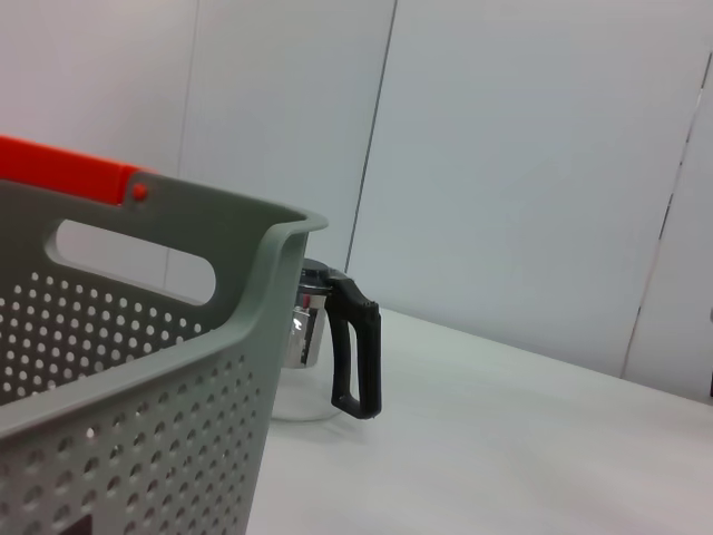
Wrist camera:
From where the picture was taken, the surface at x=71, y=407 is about 166 millimetres away.
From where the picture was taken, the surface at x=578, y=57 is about 815 millimetres away.
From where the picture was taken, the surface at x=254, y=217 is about 334 millimetres away.
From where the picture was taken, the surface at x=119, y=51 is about 620 millimetres away.
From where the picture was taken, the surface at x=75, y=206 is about 378 millimetres away.
